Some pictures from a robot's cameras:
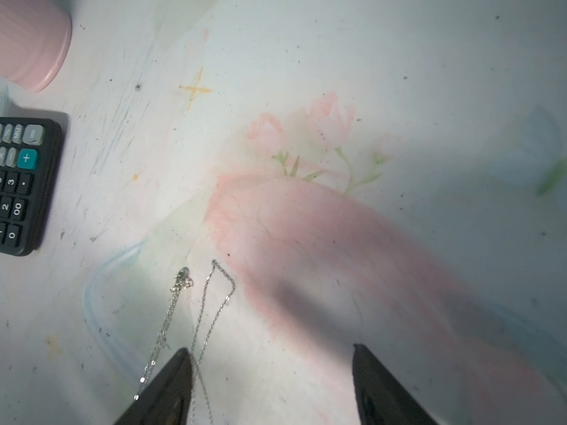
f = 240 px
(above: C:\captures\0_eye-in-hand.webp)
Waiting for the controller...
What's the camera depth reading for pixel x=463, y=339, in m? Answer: 0.099 meters
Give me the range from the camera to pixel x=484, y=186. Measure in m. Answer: 0.106 meters
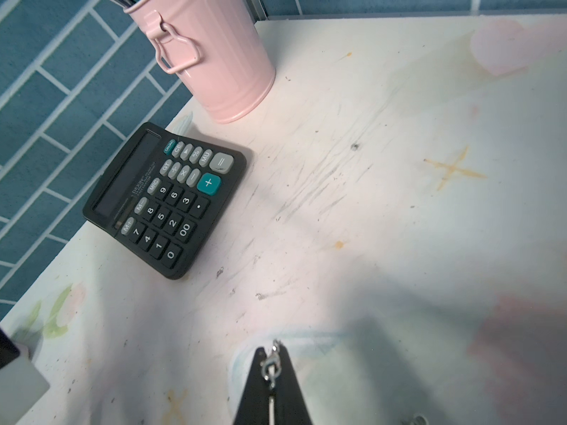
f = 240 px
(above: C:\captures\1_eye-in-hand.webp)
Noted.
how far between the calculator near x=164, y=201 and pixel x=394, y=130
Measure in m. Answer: 0.195 meters
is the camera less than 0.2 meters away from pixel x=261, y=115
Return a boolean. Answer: false
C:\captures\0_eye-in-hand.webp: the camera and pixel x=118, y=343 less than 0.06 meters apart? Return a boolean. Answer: false
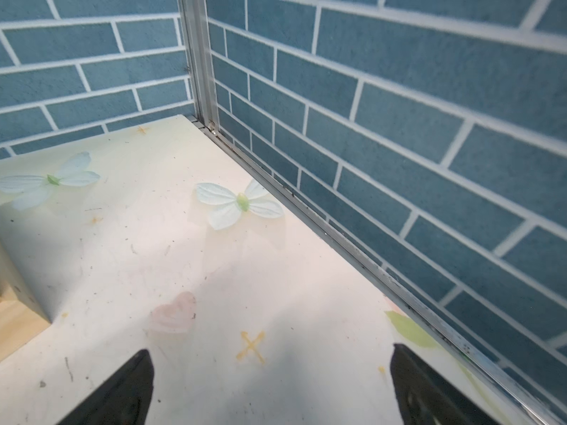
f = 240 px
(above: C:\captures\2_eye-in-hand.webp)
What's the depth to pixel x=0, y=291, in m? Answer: 0.145 meters
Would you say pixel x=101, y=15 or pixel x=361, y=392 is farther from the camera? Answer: pixel x=101, y=15
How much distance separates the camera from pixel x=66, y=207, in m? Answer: 0.256 meters
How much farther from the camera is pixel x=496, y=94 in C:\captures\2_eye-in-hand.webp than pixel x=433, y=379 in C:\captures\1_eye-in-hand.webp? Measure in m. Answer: 0.060 meters
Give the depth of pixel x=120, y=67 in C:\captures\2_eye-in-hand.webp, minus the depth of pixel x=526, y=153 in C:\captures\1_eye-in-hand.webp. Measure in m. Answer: 0.208 meters
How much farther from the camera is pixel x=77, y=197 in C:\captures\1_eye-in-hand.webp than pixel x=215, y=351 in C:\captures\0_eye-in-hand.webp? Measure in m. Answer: 0.216 meters
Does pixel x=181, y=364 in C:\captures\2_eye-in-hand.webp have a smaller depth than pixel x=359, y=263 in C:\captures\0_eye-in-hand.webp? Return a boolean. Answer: false
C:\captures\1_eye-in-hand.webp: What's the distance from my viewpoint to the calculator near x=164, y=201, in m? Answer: 0.212 meters
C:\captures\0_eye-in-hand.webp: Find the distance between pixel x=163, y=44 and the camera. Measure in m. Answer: 0.186 meters
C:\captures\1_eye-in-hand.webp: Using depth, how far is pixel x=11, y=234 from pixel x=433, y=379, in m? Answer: 0.504 meters
